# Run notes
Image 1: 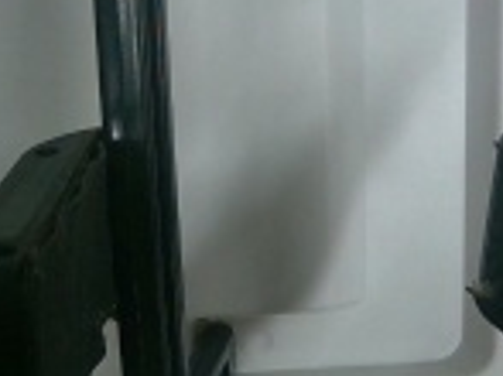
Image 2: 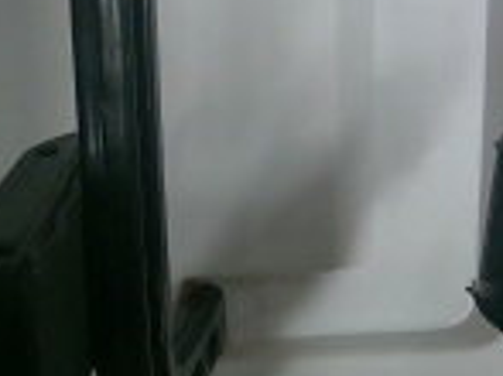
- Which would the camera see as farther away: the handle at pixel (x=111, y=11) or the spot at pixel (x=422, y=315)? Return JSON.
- {"value": "spot at pixel (x=422, y=315)"}
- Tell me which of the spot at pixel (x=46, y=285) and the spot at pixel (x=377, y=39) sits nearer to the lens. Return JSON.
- {"value": "spot at pixel (x=46, y=285)"}
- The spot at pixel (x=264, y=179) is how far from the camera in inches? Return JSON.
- {"value_in": 5.1}
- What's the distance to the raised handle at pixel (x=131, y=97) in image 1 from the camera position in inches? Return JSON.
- {"value_in": 3.4}
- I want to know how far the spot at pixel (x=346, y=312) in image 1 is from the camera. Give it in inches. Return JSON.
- {"value_in": 5.9}
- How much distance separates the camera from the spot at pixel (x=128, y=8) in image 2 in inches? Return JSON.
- {"value_in": 3.0}
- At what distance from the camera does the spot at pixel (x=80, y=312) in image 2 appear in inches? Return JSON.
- {"value_in": 3.2}
